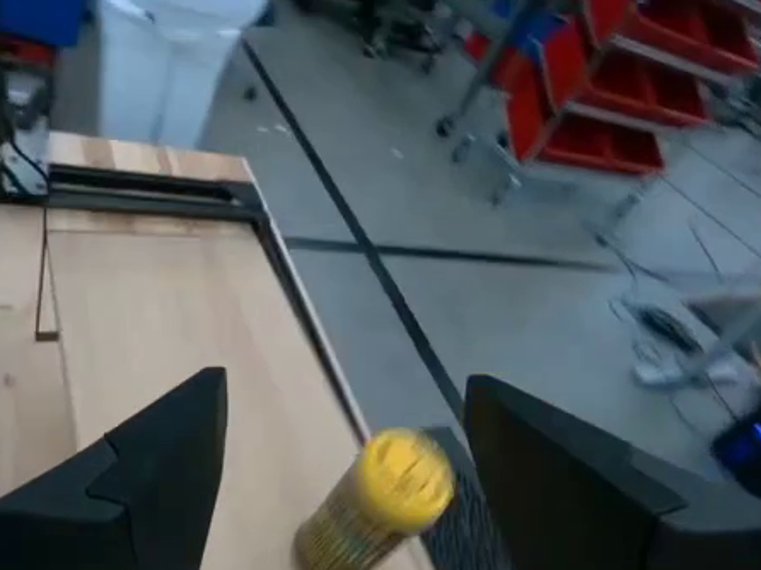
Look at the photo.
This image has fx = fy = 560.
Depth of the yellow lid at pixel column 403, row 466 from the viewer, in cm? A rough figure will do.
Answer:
28
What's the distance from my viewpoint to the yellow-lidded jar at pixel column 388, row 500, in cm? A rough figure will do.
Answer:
27
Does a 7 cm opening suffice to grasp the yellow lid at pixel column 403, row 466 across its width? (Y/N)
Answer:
Y
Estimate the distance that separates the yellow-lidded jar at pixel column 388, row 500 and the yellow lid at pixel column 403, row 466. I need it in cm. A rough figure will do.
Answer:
2
